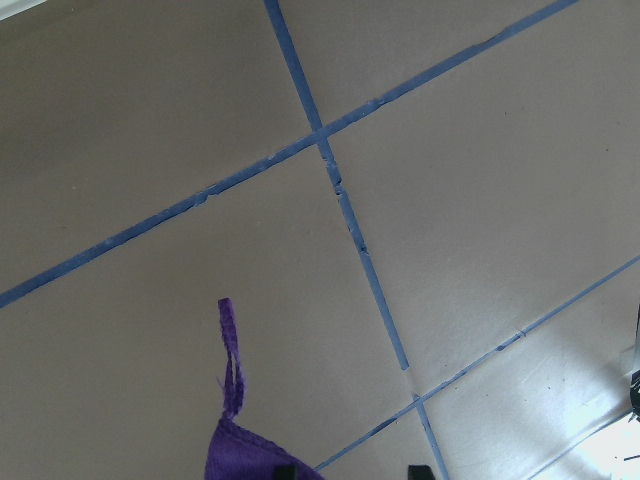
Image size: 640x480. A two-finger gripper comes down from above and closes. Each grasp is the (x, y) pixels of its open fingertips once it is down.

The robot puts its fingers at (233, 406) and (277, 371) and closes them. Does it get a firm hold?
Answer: No

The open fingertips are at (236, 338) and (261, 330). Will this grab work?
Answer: No

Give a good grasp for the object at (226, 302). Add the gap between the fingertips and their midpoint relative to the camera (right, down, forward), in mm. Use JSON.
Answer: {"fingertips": [[218, 365], [243, 356]], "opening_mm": 23, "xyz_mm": [-80, 106, 415]}

